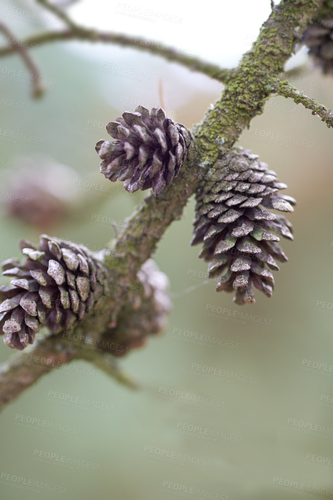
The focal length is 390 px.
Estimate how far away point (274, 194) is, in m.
0.135
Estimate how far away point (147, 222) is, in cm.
14.9
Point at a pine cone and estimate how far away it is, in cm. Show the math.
Pixel: (242, 224)
Edge pixels: (239, 147), (243, 302)
Size in pixels = sqrt((243 - 239)^2 + (302 - 147)^2) = 155 px
Physical size ≈ 5.3 cm
Distance from the camera = focal length * physical size / size in pixels = 390 * 5.3 / 155 = 13.3 cm
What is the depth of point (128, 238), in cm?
15.4
